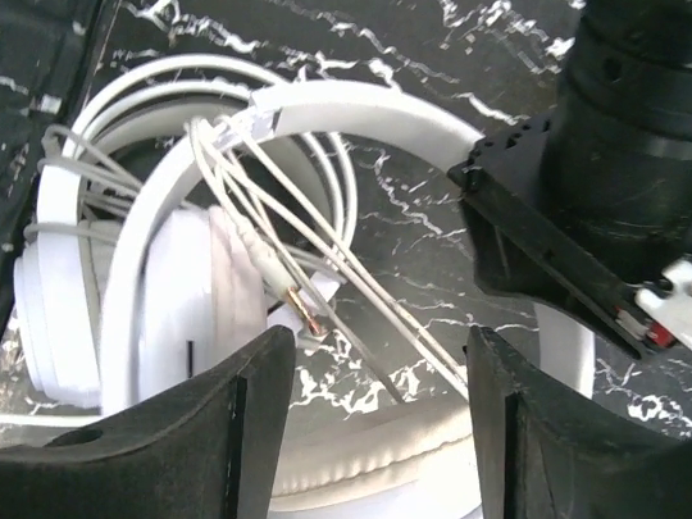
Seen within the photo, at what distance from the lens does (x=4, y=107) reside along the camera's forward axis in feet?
1.208

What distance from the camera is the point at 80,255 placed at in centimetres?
28.6

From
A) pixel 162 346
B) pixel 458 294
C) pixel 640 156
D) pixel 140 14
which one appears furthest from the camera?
pixel 458 294

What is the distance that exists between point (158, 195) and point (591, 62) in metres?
0.140

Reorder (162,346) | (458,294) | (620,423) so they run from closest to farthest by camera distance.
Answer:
(620,423), (162,346), (458,294)

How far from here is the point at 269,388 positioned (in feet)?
0.399

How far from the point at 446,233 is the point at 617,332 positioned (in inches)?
11.13

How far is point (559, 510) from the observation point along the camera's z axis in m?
0.062

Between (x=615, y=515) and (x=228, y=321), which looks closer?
(x=615, y=515)

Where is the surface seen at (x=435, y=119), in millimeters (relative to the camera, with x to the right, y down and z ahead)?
(37, -57, 227)

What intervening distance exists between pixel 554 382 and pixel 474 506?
11.0 centimetres

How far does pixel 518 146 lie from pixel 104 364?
0.155m

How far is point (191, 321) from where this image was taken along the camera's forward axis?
17.1 centimetres

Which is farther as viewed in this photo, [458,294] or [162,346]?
[458,294]

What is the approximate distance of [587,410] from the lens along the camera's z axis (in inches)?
3.29

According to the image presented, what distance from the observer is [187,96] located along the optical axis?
38.6cm

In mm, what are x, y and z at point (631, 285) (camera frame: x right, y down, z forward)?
(86, 8, 158)

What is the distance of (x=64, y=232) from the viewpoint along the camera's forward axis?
29.5 centimetres

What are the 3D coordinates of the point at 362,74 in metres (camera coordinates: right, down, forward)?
(0.014, -0.144, 0.439)

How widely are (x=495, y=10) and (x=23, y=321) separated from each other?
430mm

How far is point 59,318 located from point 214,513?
21.8 centimetres

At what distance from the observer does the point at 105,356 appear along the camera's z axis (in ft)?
0.564

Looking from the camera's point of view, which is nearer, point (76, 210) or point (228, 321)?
point (228, 321)
